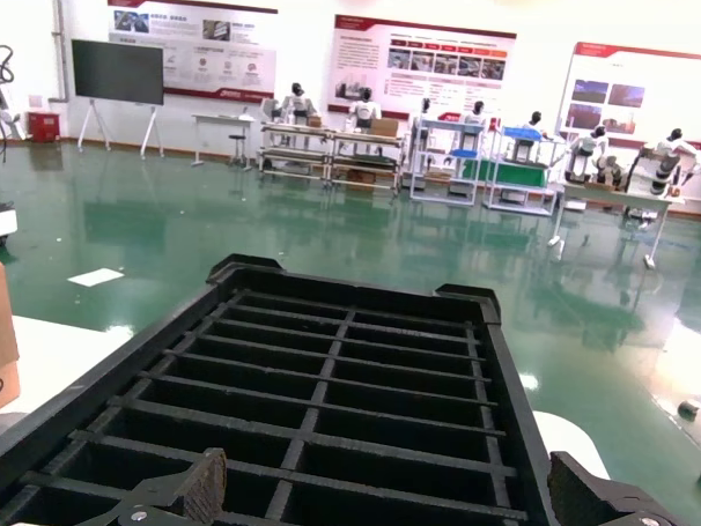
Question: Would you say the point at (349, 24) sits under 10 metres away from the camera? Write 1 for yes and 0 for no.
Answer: 1

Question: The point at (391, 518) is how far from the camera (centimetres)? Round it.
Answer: 28 centimetres

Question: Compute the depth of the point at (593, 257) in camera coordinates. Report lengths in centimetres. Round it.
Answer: 430 centimetres

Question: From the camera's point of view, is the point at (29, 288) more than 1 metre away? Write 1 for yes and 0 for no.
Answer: 1

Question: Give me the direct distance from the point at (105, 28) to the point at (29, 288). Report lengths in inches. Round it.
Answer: 204 inches

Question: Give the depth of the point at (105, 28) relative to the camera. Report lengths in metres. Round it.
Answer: 6.17 metres

